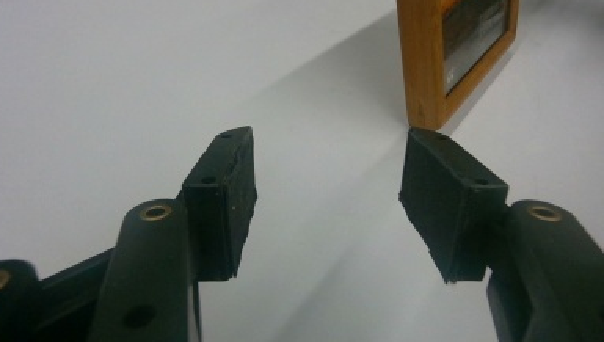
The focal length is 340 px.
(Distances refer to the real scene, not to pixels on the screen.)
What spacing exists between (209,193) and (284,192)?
105mm

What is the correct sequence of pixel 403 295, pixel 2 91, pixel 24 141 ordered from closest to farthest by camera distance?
pixel 403 295
pixel 24 141
pixel 2 91

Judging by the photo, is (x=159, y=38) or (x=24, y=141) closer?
(x=24, y=141)

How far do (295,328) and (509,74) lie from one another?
0.273m

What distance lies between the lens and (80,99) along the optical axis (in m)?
0.211

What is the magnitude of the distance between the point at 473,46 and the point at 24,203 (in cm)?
28.1

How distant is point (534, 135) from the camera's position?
0.233 meters

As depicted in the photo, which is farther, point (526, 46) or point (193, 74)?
point (526, 46)

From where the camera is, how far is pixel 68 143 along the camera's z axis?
18.7 centimetres

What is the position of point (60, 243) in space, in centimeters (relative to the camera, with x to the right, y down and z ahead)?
(-10.6, 3.2, 15.1)

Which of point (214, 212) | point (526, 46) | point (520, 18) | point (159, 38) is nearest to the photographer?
point (214, 212)

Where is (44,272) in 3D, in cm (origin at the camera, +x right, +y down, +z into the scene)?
(-10.6, 4.2, 14.2)

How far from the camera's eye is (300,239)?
16.4 cm

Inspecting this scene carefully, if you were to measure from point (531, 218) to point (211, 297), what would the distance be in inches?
4.73

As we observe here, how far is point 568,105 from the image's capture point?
26.2cm

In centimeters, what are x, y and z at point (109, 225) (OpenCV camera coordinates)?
(-8.9, 2.5, 15.9)

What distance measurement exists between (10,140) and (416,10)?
0.229 meters

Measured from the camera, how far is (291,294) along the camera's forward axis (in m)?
0.147

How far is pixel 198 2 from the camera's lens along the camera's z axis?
12.10 inches

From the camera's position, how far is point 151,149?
190 millimetres

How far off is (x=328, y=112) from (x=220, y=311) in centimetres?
14.0

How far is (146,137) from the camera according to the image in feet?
0.643

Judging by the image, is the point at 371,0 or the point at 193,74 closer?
the point at 193,74
